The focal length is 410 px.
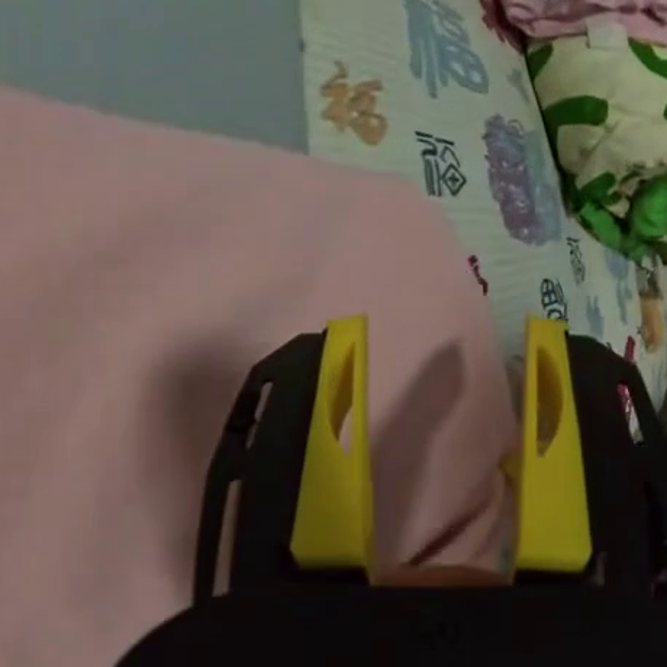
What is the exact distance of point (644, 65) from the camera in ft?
1.563

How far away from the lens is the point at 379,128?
0.384m

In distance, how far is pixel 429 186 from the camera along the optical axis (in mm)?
421

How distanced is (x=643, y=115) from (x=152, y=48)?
28.18 inches

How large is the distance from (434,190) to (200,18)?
11.50 inches

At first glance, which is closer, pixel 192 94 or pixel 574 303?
pixel 192 94

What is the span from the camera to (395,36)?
405 millimetres

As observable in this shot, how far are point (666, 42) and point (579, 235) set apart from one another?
1.485ft

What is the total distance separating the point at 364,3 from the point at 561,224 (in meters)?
0.486

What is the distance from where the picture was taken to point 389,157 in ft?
1.277

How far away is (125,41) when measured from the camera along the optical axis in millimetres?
243

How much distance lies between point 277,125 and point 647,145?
610mm

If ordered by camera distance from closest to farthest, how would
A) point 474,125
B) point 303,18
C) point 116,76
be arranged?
point 116,76 < point 303,18 < point 474,125

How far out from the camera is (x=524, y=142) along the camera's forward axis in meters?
0.560

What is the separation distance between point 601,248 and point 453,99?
0.530 meters

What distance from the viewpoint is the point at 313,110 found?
0.340m

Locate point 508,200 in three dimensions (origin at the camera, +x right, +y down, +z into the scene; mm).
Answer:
(237, -187, 511)

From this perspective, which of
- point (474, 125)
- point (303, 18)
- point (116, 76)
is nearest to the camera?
point (116, 76)

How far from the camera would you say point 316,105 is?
341 mm

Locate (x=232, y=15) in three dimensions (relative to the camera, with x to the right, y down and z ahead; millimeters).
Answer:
(-106, -268, 291)

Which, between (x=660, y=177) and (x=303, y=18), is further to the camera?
(x=660, y=177)

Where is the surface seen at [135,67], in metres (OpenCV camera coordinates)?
(-0.157, -0.184, 0.248)

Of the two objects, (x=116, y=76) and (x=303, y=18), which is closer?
(x=116, y=76)
